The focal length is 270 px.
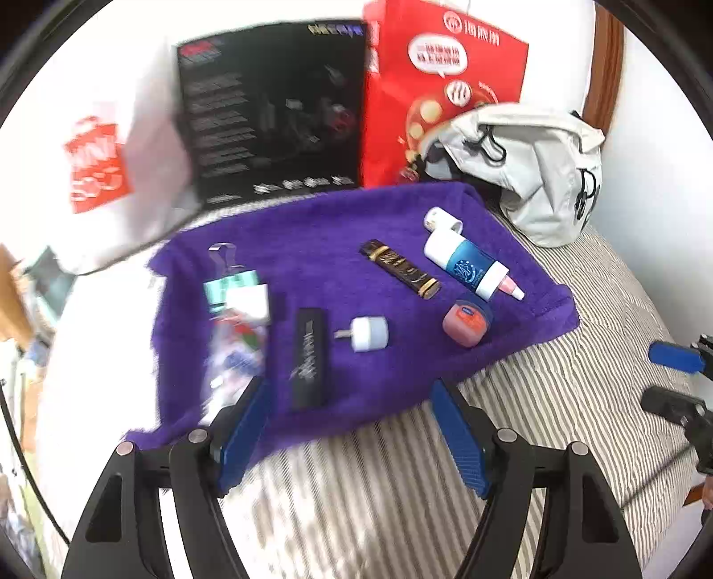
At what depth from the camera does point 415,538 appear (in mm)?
119

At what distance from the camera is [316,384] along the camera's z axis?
16.9cm

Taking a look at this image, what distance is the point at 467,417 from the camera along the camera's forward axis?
0.08 m

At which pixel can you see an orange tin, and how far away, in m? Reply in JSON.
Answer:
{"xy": [466, 319], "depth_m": 0.192}

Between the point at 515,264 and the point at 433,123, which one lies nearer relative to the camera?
the point at 515,264

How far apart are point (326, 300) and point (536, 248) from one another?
0.935 feet

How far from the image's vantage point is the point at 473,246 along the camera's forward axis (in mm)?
220

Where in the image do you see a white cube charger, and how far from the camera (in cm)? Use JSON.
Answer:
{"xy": [247, 301], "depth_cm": 18.6}

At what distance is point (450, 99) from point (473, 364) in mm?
297

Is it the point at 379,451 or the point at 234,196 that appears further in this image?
the point at 234,196

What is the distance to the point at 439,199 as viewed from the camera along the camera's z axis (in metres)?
0.29

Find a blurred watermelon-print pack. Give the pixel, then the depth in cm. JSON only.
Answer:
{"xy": [232, 352], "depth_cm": 15.2}

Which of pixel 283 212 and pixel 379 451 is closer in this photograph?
pixel 379 451

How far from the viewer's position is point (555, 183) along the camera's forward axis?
0.22 meters

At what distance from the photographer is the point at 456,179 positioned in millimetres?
331

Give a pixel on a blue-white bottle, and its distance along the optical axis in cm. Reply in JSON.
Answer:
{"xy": [466, 267], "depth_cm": 21.7}

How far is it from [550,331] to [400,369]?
13.7 cm

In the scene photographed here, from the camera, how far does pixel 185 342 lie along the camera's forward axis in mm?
177

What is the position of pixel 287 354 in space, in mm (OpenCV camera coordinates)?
(-47, 33, 192)

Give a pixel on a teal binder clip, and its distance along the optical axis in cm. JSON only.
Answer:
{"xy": [228, 277], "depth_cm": 20.8}

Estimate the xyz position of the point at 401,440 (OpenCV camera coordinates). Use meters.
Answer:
(0.032, 0.084, 0.161)

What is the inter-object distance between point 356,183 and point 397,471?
12.99 inches

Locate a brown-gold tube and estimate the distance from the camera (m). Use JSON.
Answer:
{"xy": [403, 270], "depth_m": 0.233}
